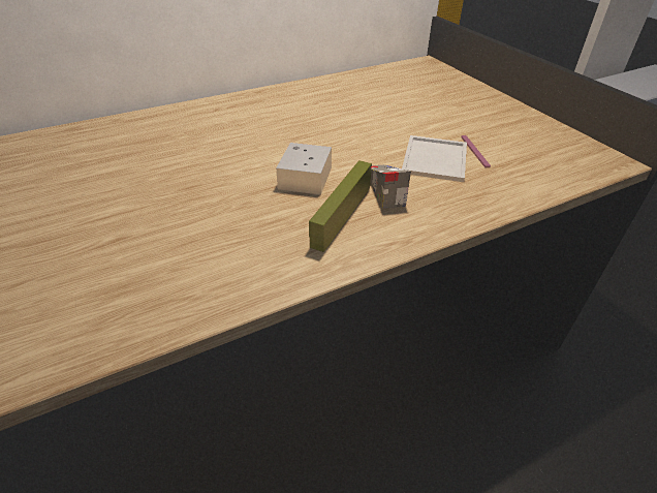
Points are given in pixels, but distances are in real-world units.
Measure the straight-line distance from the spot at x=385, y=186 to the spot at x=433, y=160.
22cm.

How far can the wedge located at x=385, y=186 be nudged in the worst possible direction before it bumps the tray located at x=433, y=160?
3cm.

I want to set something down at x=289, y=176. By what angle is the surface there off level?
90°.

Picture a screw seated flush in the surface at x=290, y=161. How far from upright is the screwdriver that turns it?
0°.

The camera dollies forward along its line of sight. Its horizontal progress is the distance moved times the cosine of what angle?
41°.

